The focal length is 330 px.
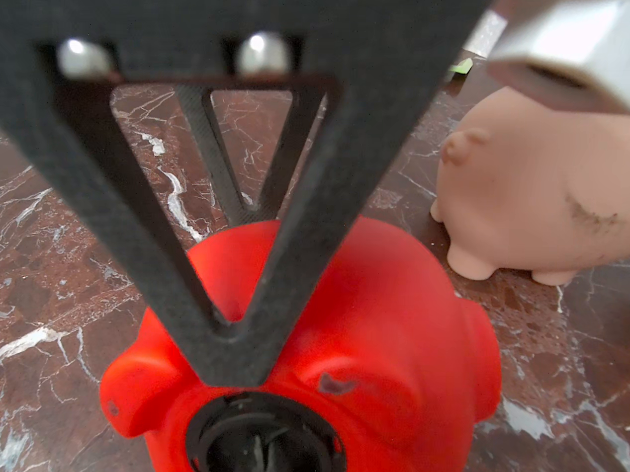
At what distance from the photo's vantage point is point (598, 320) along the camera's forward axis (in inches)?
8.93

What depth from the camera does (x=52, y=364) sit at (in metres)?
0.16

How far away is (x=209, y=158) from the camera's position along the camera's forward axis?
13.9 centimetres

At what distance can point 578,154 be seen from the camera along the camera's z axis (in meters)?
0.18

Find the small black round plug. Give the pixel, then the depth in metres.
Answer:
(320, 461), 0.083 metres

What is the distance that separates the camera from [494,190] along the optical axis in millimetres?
198

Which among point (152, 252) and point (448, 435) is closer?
point (152, 252)

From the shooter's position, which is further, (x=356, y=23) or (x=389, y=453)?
(x=389, y=453)

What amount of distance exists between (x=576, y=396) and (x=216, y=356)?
202 millimetres

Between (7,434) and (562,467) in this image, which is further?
(562,467)

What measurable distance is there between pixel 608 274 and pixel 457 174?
0.13 metres

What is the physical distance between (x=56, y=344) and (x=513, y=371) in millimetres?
254

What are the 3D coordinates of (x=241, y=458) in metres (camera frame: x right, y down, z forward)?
(-0.018, 0.051, 0.077)

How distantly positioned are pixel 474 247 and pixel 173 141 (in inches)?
10.76

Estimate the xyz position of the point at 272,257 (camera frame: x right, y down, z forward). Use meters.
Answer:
(-0.008, 0.004, 0.058)

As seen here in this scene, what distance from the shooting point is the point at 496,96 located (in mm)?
212

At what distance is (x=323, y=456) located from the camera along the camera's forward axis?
8.3 centimetres

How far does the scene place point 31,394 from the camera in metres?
0.15
